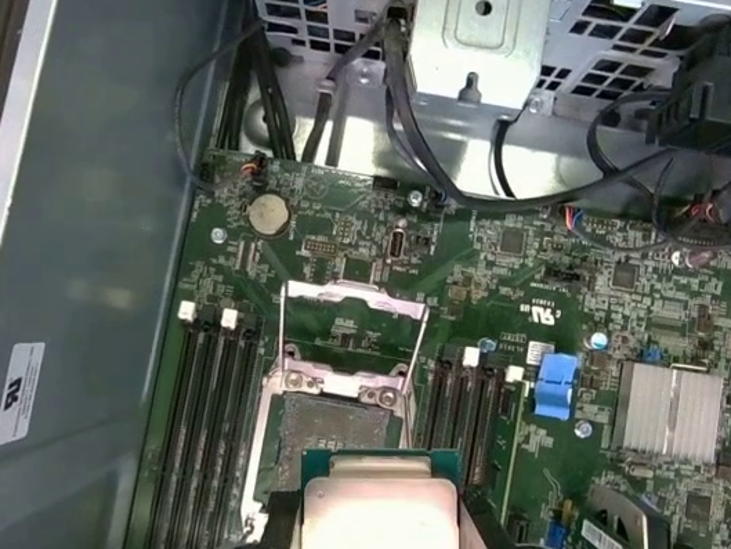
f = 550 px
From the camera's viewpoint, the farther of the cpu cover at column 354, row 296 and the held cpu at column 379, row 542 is the cpu cover.
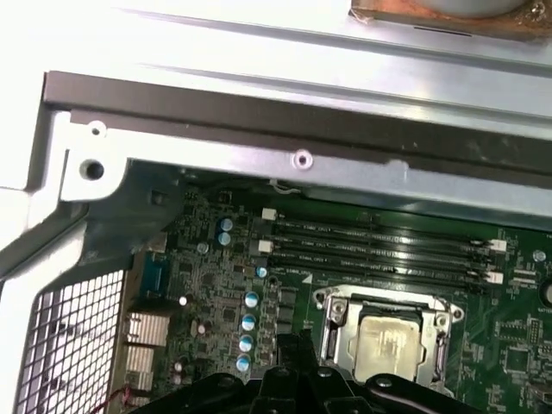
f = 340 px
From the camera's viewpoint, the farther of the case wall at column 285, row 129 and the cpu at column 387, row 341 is the cpu.
